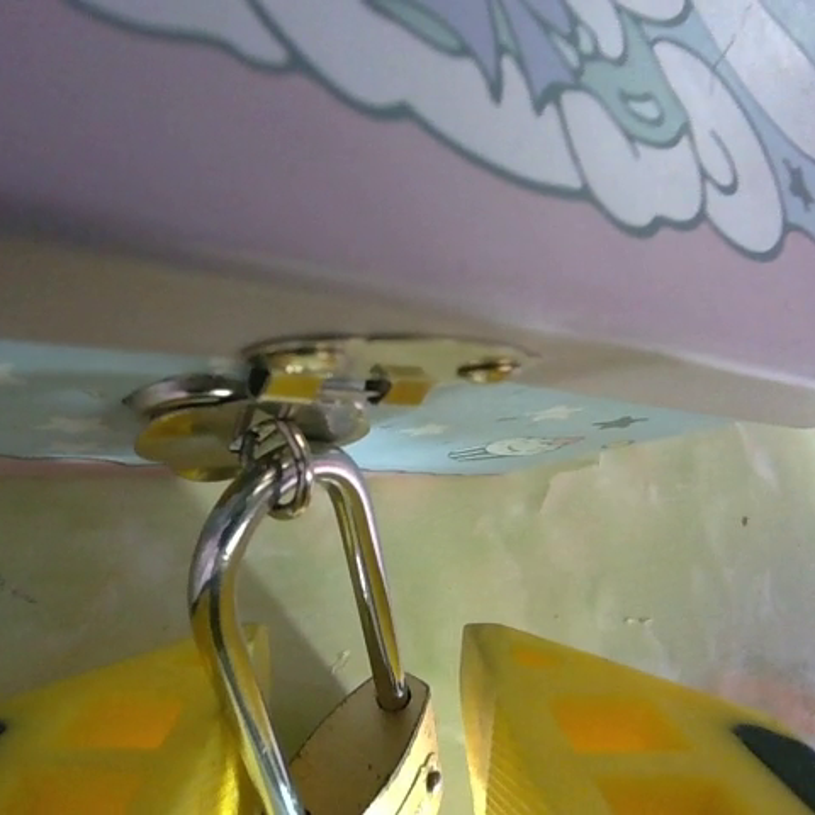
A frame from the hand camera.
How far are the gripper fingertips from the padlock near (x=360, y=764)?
2.0 centimeters
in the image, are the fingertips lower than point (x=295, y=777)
no
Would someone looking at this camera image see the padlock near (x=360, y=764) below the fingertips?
yes
